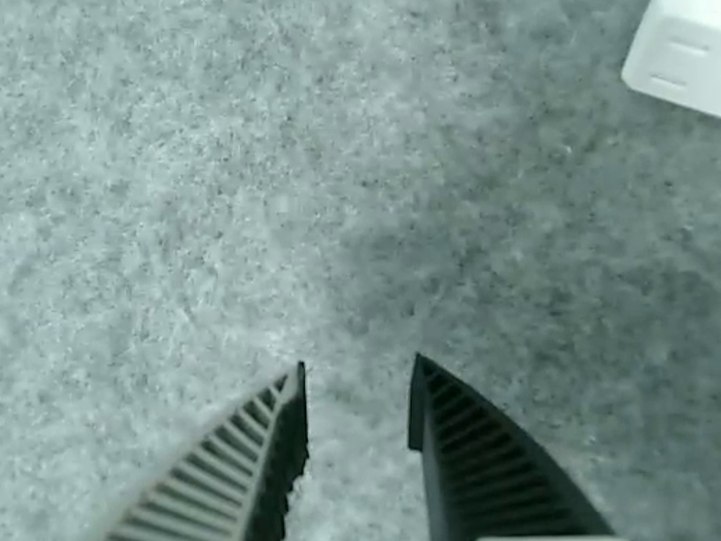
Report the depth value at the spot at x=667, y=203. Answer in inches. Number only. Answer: 5.1
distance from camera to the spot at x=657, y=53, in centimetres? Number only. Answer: 12.3
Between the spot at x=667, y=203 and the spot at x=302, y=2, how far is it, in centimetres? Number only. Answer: 9.5
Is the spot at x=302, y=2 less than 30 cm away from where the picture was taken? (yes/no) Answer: yes
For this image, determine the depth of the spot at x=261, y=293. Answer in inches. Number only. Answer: 6.1
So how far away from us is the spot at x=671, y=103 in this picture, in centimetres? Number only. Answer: 12.9
